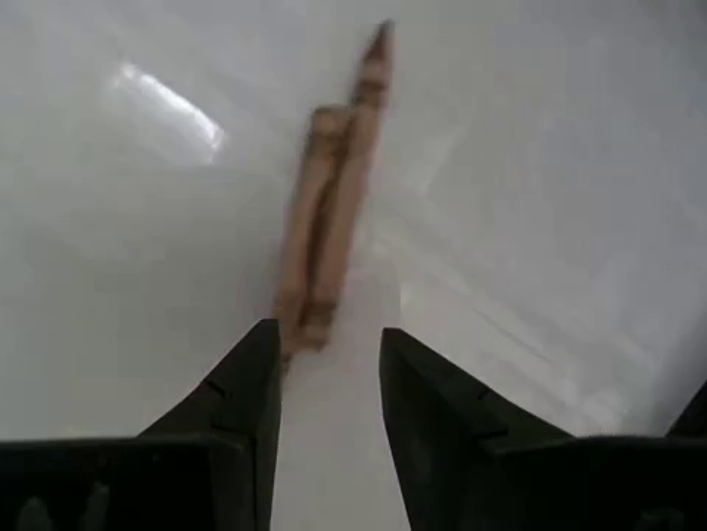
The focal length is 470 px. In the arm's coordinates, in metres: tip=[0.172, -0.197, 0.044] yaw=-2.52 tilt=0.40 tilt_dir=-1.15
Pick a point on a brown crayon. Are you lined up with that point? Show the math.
Brown crayon: at (332, 219)
Spot straight below the gripper: (319, 337)
Gap right in the picture ≈ 0.002 m
Gap up in the picture ≈ 0.033 m
Picture right, in the arm's axes = (cos(yaw), sin(yaw)) = (cos(-2.52), sin(-2.52)) = (-0.813, -0.582)
Picture up, in the arm's axes = (-sin(yaw), cos(yaw)) = (0.582, -0.813)
Move = gap right * picture right + gap up * picture up = 0.002 * (-0.813, -0.582) + 0.033 * (0.582, -0.813) = (0.018, -0.028) m
New position = tip + move = (0.172, -0.197) + (0.018, -0.028) = (0.190, -0.225) m
Length of the move = sqrt(0.018^2 + (-0.028)^2) = 0.033 m
Lined up (within 0.02 m)? 0.033 >= 0.02, so no
